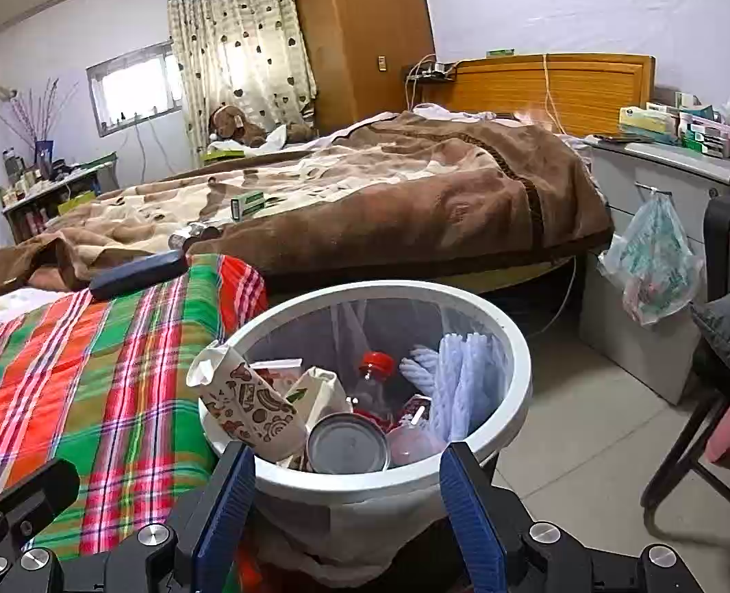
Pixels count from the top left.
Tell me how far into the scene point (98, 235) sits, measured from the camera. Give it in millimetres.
Approximately 1017 millimetres.
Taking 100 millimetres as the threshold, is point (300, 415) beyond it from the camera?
Yes.
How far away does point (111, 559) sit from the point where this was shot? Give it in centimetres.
Around 5.8 centimetres.
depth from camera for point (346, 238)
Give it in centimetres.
Roughly 79.5 centimetres from the viewpoint.
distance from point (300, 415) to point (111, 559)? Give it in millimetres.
approx 223 millimetres
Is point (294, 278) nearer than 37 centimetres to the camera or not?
No.
